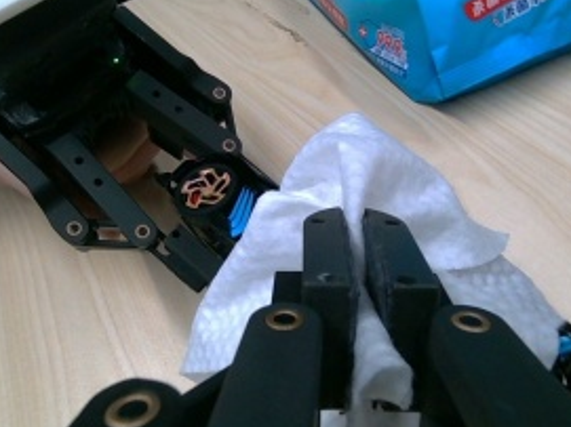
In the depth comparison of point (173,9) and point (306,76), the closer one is point (306,76).
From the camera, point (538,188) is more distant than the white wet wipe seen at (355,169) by seventy-three millimetres.
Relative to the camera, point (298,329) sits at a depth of sixty-seven millimetres.
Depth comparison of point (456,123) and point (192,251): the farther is point (456,123).
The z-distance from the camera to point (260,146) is two hundred fifty-eight millimetres.
